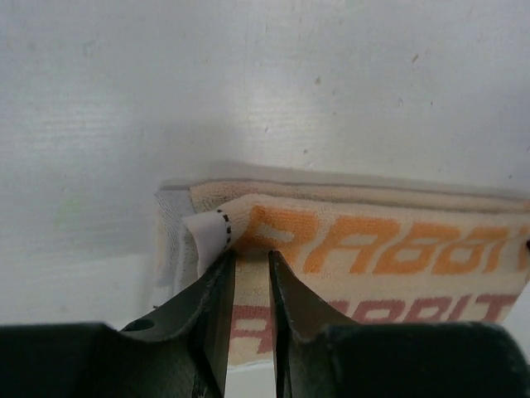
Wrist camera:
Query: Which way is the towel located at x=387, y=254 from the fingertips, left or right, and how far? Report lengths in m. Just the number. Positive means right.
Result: 0.072
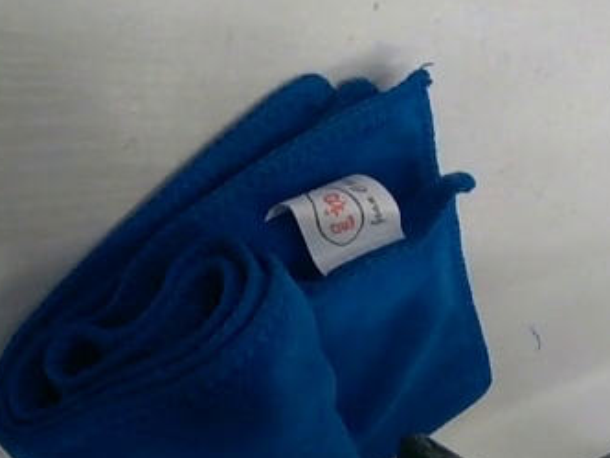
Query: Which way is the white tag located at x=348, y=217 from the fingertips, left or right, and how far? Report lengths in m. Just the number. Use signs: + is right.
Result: 0.036
